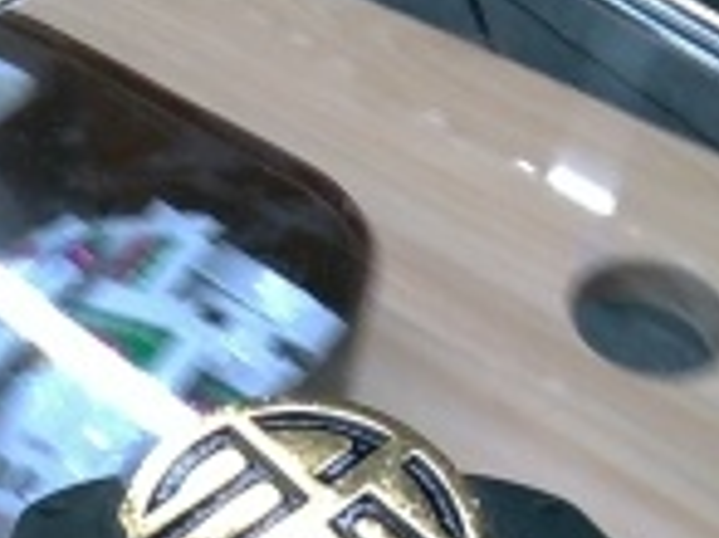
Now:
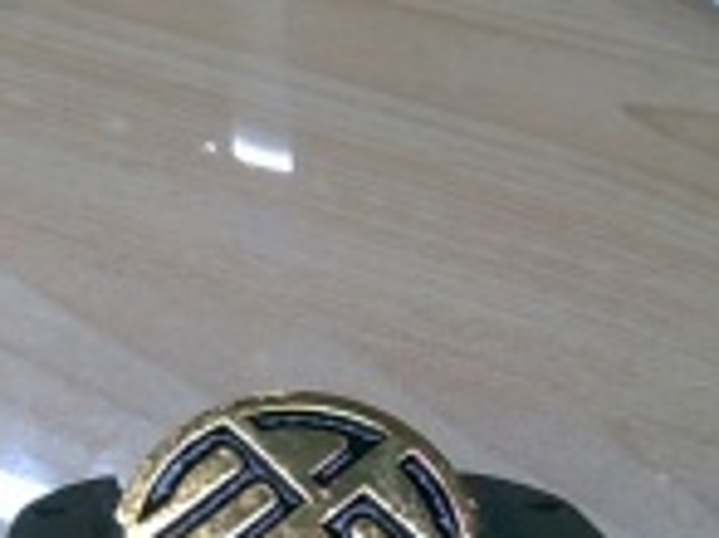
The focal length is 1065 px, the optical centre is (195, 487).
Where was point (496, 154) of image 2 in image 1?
out of view
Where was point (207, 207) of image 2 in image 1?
out of view
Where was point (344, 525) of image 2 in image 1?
moved
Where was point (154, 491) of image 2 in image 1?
on the gripper
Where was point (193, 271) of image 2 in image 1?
out of view
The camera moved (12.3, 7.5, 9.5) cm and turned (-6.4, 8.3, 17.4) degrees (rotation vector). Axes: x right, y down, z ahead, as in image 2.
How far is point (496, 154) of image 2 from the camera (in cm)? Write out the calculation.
Match in image 1: out of view, so can't triangulate
Depth by eye ≈ 15.6 cm
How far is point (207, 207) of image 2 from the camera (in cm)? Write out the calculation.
Match in image 1: out of view, so can't triangulate
Depth by eye ≈ 15.3 cm
